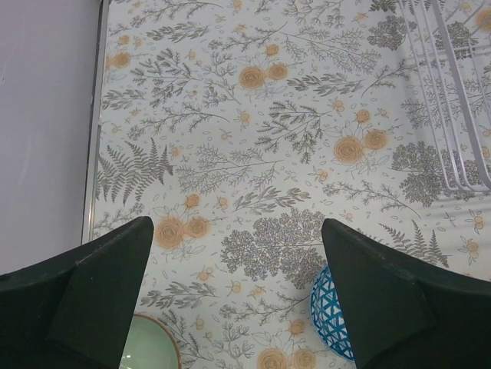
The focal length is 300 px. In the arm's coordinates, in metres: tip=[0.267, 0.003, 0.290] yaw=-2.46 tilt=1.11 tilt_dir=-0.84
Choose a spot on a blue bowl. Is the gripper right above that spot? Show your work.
Blue bowl: pixel (327, 319)
Going straight down, the gripper lands at: (257, 246)
Error right in the picture ≈ 0.076 m
Error up in the picture ≈ -0.079 m
Picture right, in the arm's axes = (cos(yaw), sin(yaw)) = (cos(-2.46), sin(-2.46)) = (-0.777, -0.630)
Picture up, in the arm's axes = (-sin(yaw), cos(yaw)) = (0.630, -0.777)
Move = error right × picture right + error up × picture up = 0.076 × (-0.777, -0.630) + (-0.079) × (0.630, -0.777) = (-0.109, 0.014) m
New position = tip + move = (0.267, 0.003) + (-0.109, 0.014) = (0.158, 0.017) m
Length of the move = √((-0.109)² + 0.014²) = 0.110 m
Lined up (within 0.02 m)? 0.110 ≥ 0.02, so no
